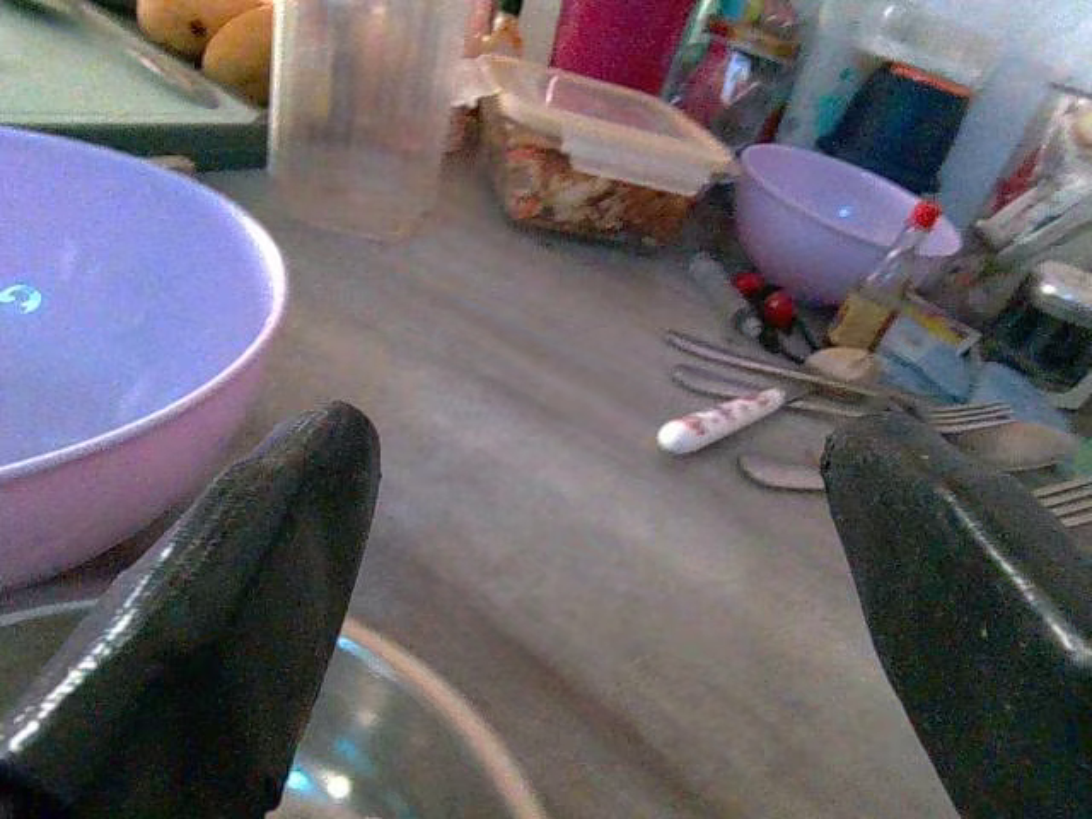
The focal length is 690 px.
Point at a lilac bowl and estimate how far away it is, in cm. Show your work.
Location: (821, 220)
Endpoints: (737, 186), (881, 258)
Apparent span = sqrt((881 - 737)^2 + (258 - 186)^2) = 161 px
Actual span ≈ 9.3 cm
Distance from the camera = focal length * actual span / apparent span = 690 * 9.3 / 161 = 39.9 cm
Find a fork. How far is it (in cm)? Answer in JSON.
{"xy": [1067, 499], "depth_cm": 30.1}
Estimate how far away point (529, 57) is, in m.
0.507
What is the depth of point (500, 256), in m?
0.356
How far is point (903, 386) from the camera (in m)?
0.350
